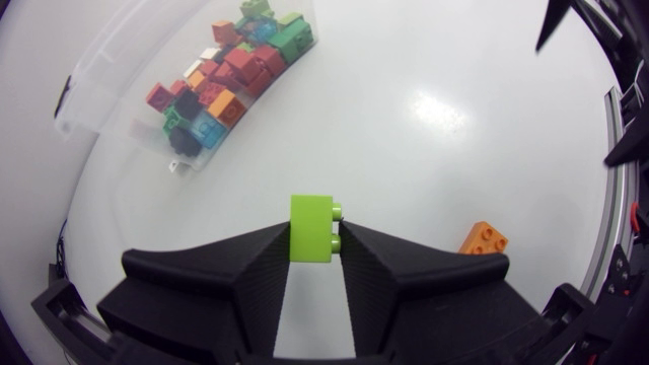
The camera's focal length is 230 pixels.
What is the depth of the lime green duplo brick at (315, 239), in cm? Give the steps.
Real span ≈ 3.3 cm
Edges: (315, 195), (315, 263)
Span in the image = 263 - 195 = 68 px
Distance from the camera = focal length * real span / span in the image = 230 * 3.3 / 68 = 11.2 cm
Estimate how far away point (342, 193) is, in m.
0.197
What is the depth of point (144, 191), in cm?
26.8
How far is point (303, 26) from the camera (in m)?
0.233
